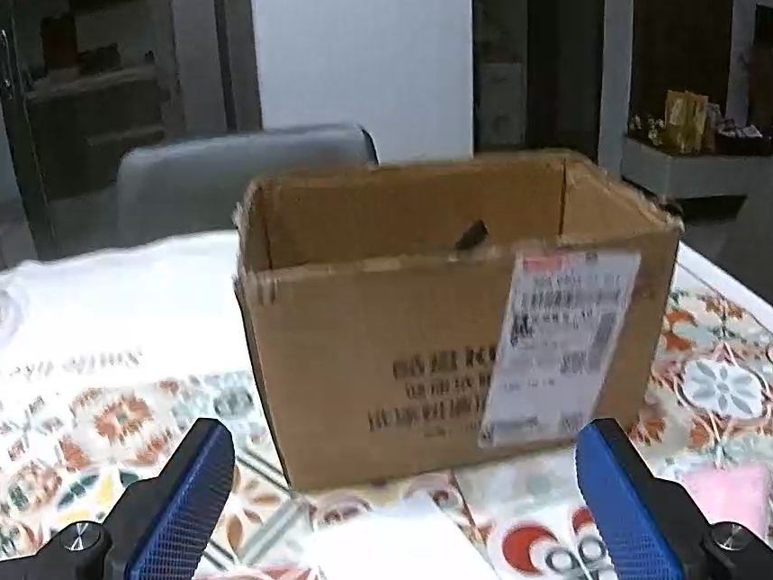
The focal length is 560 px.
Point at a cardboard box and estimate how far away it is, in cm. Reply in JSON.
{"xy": [373, 329], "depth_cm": 26.2}
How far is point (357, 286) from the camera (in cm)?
25.0
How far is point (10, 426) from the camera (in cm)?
35.8
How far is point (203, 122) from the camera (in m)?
1.502
